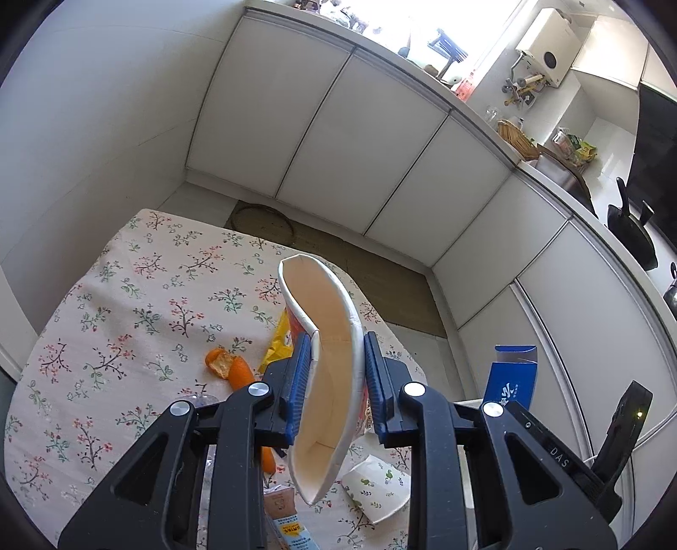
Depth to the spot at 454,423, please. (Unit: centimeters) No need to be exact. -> Roughly 6 cm.
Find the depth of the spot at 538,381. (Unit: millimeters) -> Roughly 560 mm.
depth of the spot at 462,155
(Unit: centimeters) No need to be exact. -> Roughly 85 cm.
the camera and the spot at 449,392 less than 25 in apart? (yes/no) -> No.
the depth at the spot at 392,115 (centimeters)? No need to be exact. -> Roughly 75 cm.
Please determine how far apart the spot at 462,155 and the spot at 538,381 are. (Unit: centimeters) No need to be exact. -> Roughly 84 cm.
